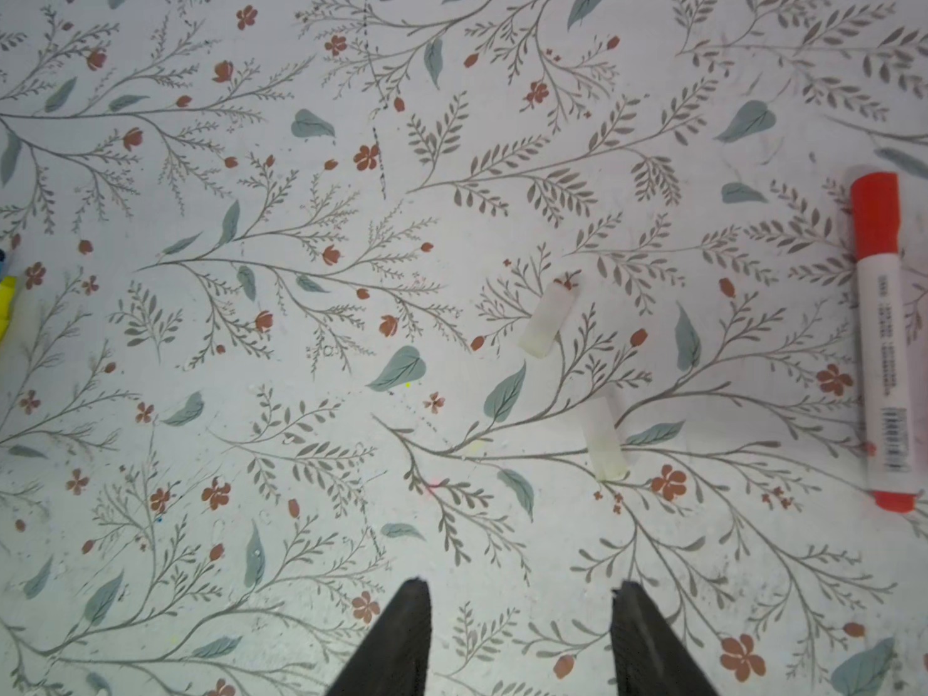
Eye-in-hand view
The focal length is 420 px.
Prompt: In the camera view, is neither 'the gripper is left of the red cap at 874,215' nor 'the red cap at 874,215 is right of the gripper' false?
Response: yes

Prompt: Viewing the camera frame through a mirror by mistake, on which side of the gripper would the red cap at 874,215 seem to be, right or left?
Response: left

